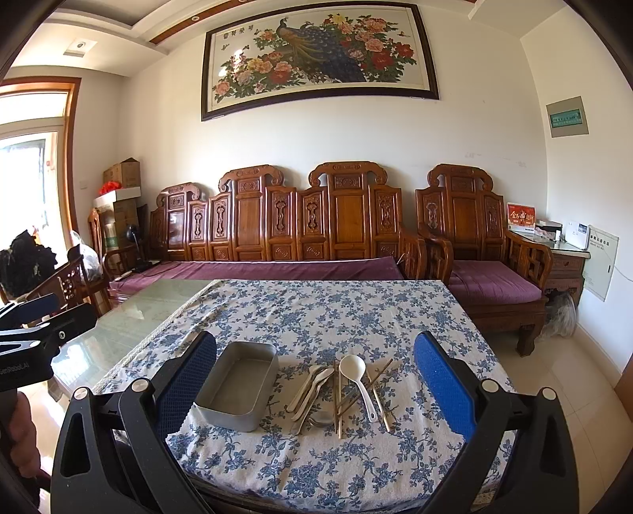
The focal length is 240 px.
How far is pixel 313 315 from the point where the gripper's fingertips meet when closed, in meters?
0.62

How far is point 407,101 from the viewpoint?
133.0cm

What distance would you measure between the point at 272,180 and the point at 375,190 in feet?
2.35

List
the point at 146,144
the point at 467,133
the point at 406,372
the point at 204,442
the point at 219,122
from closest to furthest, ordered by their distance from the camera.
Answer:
1. the point at 204,442
2. the point at 406,372
3. the point at 467,133
4. the point at 219,122
5. the point at 146,144

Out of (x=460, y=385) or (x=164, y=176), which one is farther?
(x=164, y=176)

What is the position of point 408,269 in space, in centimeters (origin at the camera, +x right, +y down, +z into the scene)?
(50.5, 1.2, 125.1)

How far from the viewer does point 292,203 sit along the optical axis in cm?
163.4

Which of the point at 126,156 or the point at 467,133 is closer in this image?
the point at 467,133

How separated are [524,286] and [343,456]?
1.25 m

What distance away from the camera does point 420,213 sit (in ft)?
4.90

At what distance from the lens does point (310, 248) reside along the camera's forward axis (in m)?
1.64

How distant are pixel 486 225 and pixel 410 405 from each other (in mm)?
1533

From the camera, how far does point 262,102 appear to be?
1.48m

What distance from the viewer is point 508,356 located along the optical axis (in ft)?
3.33

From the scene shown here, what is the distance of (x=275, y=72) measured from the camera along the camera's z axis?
4.524 feet

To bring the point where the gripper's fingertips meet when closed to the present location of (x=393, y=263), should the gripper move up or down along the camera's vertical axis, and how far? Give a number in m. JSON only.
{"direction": "up", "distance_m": 0.057}

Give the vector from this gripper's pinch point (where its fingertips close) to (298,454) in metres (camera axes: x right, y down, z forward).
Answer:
(-0.029, 0.269, 0.180)

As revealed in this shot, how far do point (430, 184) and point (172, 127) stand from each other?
217.6cm

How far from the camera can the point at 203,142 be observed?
1.65 m

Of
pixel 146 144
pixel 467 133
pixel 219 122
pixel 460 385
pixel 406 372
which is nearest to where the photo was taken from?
pixel 460 385

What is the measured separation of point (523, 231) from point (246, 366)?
193.8cm

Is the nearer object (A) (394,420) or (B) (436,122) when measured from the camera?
(A) (394,420)

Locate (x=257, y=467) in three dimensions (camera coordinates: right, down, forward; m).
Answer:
(-0.091, 0.319, 0.281)

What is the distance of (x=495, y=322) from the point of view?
37.03 inches

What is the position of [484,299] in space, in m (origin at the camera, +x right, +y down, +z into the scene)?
(0.791, 0.151, 0.933)

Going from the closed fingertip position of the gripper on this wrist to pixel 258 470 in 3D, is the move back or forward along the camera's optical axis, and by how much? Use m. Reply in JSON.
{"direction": "forward", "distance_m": 0.146}

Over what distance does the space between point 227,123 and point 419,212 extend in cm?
158.2
